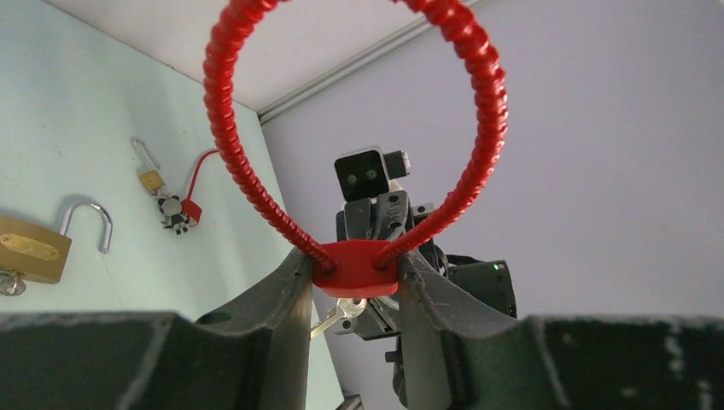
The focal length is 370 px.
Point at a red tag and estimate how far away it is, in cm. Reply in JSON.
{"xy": [355, 281], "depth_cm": 13.1}
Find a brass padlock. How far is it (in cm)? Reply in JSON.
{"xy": [33, 247], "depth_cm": 35.4}
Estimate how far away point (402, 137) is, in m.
0.844
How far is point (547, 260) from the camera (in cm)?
71.1
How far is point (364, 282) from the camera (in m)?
0.131
